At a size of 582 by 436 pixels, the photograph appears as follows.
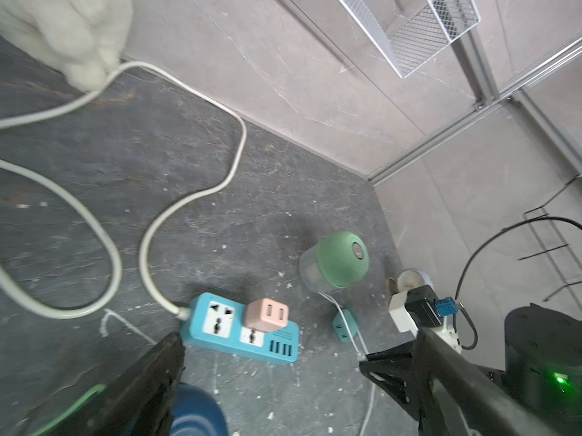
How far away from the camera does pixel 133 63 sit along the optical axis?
1.287 feet

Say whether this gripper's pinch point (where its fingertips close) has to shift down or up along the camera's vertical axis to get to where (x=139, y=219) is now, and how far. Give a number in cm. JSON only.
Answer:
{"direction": "up", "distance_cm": 4.5}

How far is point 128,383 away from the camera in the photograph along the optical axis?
0.067 metres

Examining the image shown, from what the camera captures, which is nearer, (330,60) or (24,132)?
(24,132)

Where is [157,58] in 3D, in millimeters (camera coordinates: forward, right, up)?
(439, -240, 270)

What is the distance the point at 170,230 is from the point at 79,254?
3.73 inches

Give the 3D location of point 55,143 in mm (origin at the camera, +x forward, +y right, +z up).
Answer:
(290, -273, 81)

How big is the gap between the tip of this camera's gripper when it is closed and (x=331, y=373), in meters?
0.382

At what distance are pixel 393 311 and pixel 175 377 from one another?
239mm

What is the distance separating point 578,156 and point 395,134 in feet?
1.364

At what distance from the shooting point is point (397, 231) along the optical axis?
86.7 cm

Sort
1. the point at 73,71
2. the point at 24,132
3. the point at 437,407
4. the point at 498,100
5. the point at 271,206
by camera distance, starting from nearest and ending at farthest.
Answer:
the point at 437,407, the point at 24,132, the point at 73,71, the point at 271,206, the point at 498,100

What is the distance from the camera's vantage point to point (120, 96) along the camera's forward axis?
1.210 feet

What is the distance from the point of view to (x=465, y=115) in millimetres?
721

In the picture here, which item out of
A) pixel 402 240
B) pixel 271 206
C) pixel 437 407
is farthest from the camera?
pixel 402 240

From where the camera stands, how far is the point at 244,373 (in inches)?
12.82

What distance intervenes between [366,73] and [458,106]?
1.135 ft

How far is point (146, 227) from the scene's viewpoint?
319 millimetres

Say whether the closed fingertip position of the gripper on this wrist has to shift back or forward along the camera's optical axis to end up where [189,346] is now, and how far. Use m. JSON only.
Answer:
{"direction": "forward", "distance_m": 0.201}

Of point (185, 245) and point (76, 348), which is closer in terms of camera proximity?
point (76, 348)

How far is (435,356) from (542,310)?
22.4 centimetres

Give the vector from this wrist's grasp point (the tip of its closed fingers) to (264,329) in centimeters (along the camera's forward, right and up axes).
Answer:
(21.9, -3.6, -8.5)

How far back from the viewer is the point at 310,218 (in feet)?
1.820

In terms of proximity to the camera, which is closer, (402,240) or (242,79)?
(242,79)

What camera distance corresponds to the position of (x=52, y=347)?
22.8 centimetres

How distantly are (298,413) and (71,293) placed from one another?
0.310m

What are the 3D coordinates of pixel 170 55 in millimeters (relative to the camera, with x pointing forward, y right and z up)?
(440, -218, 277)
